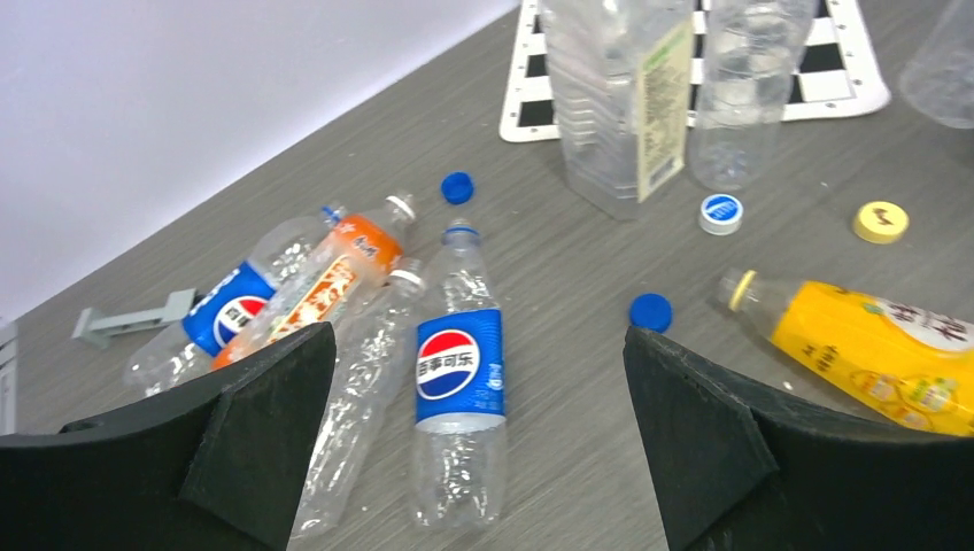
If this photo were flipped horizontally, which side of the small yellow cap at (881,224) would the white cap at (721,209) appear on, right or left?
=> right
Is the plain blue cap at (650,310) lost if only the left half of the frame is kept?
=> yes
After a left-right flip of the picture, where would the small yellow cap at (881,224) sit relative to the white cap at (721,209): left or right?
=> left
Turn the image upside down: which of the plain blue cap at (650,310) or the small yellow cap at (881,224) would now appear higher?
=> the plain blue cap
